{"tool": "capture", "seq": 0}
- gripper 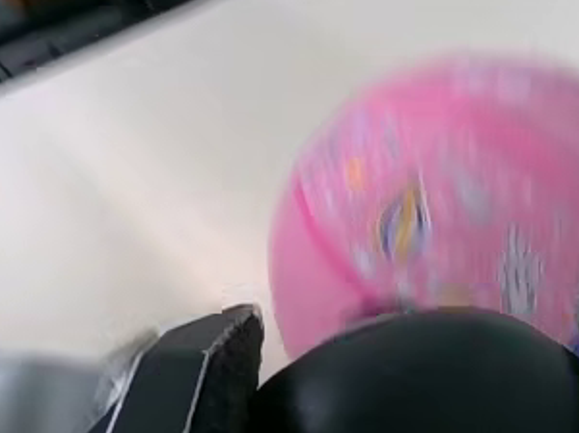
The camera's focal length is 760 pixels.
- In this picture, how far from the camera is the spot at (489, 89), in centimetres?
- Approximately 26.6 centimetres.
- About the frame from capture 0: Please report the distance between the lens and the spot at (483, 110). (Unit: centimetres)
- Approximately 26.0 centimetres.
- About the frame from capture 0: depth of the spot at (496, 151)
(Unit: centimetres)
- Approximately 25.0 centimetres.
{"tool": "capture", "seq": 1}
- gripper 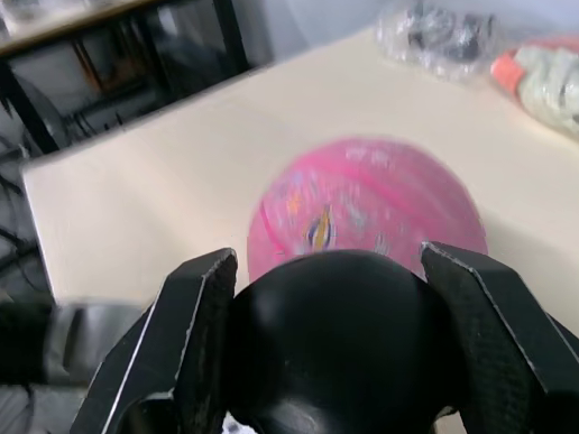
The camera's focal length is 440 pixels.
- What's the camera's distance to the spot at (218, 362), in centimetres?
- Approximately 7.5 centimetres.
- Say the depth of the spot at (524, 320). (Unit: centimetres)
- Approximately 6.3 centimetres.
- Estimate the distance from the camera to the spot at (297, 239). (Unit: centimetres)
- Approximately 27.2 centimetres.
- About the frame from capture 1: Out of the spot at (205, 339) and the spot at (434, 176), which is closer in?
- The spot at (205, 339).
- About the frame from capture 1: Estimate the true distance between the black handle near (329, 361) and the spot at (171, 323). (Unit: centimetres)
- Approximately 2.6 centimetres.
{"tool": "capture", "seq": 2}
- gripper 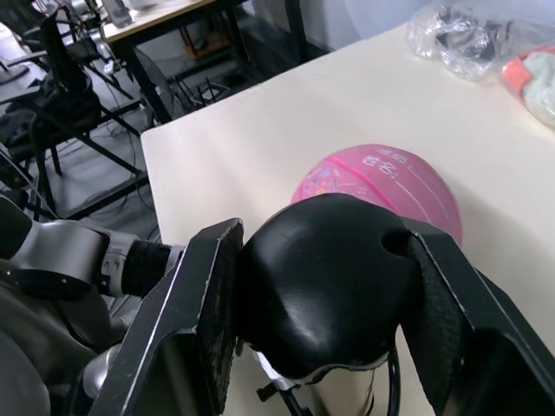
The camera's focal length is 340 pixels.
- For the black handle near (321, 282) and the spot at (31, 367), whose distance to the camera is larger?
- The spot at (31, 367).
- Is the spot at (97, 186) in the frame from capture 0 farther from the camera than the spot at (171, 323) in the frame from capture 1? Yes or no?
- Yes.
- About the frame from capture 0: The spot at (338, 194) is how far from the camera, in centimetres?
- Approximately 26.7 centimetres.
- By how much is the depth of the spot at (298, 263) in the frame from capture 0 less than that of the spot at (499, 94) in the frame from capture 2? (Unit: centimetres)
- 31.2 centimetres.
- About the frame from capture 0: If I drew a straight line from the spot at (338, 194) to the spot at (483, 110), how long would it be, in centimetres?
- Approximately 5.8 centimetres.
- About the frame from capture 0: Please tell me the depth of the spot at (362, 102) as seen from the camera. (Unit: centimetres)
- Approximately 29.6 centimetres.
